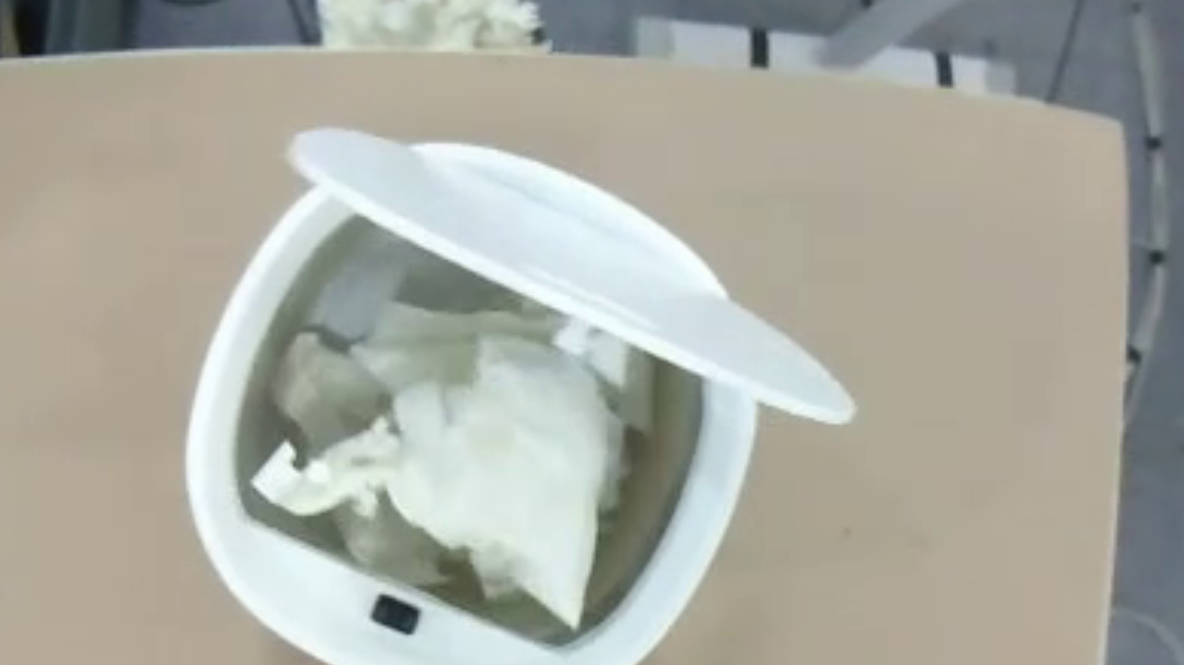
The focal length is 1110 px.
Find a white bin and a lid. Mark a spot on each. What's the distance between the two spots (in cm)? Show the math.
White bin: pixel (407, 224), depth ≈ 15.9 cm
Lid: pixel (569, 263), depth ≈ 17.2 cm
Gap in the image plane ≈ 2.3 cm
Depth gap = 17.2 − 15.9 = 1.3 cm
Distance = √(gap in the image plane² + depth gap²) = √(2.3² + 1.3²) = 2.6 cm
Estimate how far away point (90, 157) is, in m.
0.35
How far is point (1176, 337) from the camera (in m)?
1.46
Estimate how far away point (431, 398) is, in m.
0.27
